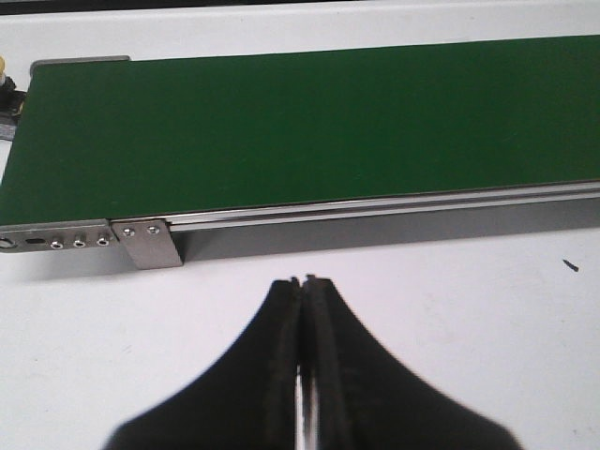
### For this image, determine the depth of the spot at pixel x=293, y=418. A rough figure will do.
62mm

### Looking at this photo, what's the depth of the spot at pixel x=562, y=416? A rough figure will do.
303mm

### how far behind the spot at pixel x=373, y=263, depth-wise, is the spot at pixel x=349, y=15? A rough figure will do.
164mm

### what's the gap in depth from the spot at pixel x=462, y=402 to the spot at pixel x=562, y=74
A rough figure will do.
76mm

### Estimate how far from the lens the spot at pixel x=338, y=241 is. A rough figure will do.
370mm

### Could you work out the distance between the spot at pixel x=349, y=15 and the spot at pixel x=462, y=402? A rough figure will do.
412mm

